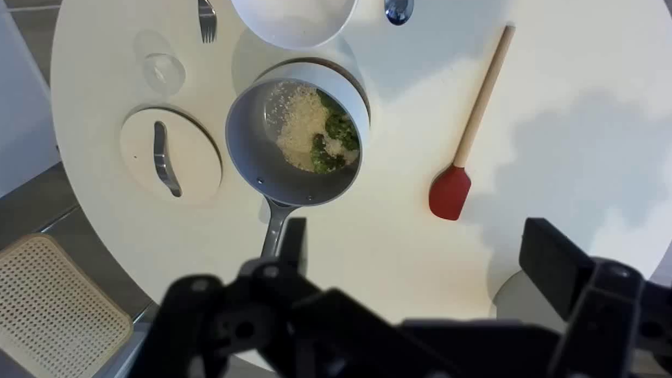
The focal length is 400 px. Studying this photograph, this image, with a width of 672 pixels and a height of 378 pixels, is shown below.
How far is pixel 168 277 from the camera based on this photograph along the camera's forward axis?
0.935 meters

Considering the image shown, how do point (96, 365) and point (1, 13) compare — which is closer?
point (96, 365)

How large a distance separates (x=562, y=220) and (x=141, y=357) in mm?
722

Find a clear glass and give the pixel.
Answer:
(164, 74)

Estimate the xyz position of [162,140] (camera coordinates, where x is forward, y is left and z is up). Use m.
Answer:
(0.712, 0.309, 0.087)

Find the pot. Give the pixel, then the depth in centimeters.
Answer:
(343, 92), 52.8 centimeters

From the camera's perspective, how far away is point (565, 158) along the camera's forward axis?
614mm

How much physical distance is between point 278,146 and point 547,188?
447mm

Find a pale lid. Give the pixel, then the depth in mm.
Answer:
(197, 159), 730 mm

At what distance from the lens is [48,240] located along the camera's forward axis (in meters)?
1.119

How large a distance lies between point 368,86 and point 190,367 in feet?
1.860

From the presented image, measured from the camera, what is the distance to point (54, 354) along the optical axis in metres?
1.130

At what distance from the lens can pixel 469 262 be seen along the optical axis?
74.5 cm

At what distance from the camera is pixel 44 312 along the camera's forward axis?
3.650 ft

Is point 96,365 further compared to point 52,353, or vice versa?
point 96,365

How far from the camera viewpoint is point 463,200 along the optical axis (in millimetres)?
672

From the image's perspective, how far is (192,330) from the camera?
9.1 centimetres

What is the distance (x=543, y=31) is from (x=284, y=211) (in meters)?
0.442

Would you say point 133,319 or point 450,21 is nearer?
point 450,21

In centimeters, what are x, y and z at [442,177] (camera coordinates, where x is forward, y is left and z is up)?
(65.9, -17.7, 2.0)
